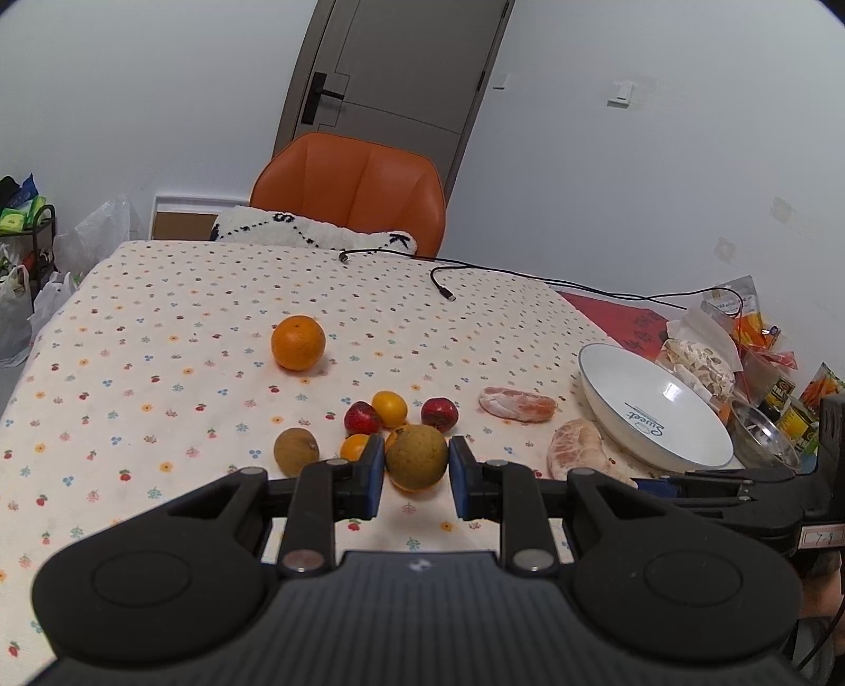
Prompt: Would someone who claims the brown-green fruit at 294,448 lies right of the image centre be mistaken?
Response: yes

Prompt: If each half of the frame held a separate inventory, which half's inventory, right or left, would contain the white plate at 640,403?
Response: right

